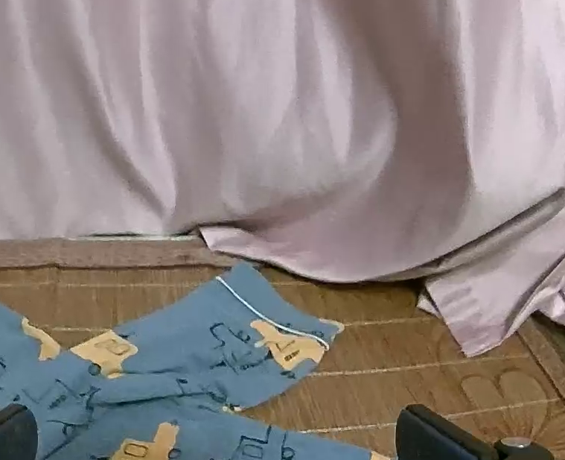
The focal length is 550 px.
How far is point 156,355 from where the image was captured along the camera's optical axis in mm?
452

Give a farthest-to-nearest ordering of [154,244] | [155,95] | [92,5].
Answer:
1. [154,244]
2. [155,95]
3. [92,5]

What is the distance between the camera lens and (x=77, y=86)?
1.721 feet

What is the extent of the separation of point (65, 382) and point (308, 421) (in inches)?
7.74

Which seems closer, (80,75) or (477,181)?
(477,181)

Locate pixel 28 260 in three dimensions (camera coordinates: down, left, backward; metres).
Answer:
(0.029, 0.268, -0.550)

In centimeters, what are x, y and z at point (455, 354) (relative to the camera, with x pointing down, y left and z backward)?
(11.9, -17.2, -52.5)

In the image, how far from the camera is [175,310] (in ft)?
1.672

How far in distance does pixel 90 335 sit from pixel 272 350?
0.164 m

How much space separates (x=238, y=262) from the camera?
561 mm

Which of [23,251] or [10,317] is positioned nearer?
[10,317]

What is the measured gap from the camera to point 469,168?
432mm

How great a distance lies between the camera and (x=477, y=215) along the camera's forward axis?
0.458 meters

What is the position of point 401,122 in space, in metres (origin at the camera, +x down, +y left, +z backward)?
(-0.096, -0.107, -0.487)

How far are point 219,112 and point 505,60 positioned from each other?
274mm

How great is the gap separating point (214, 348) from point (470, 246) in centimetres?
25.5

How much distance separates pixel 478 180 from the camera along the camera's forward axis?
1.426 ft

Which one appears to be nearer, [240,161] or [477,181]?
[477,181]

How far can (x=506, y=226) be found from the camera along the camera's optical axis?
18.79 inches

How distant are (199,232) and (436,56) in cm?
32.9

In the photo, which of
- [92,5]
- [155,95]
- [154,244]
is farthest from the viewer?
[154,244]

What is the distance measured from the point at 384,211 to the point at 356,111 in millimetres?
98

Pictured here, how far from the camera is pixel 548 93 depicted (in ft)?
1.356
